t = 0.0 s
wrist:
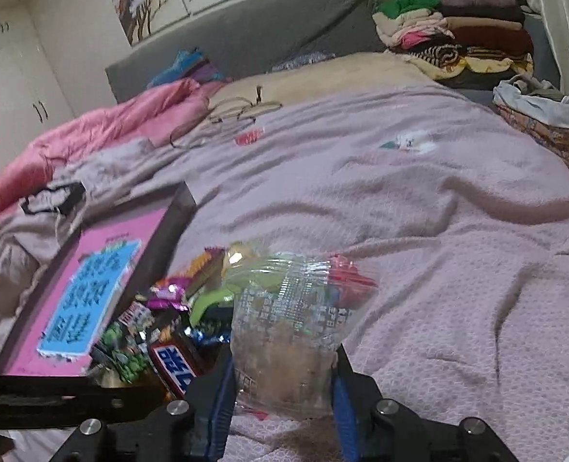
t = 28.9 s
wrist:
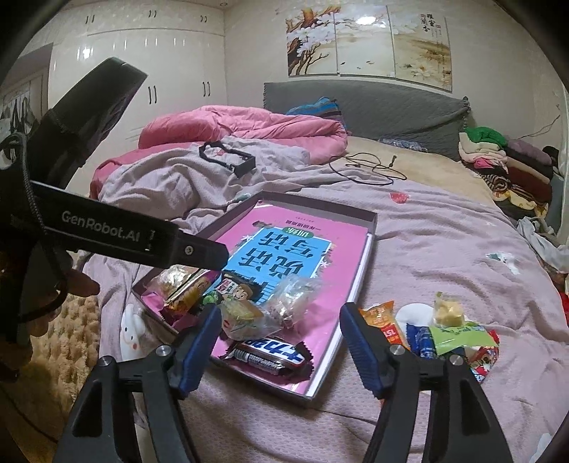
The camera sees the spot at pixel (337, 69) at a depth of 168.7 cm.
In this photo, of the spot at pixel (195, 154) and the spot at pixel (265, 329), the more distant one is the spot at pixel (195, 154).
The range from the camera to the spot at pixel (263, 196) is 41.8 cm.
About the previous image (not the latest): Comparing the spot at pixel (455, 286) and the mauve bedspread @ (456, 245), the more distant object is the mauve bedspread @ (456, 245).
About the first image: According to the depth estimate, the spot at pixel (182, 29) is 178.1 cm from the camera.
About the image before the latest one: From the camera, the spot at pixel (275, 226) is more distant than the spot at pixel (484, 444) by 21.2 cm.
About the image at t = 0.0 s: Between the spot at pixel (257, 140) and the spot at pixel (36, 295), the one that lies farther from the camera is the spot at pixel (257, 140).
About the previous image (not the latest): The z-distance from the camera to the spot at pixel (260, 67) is 185.5 cm.
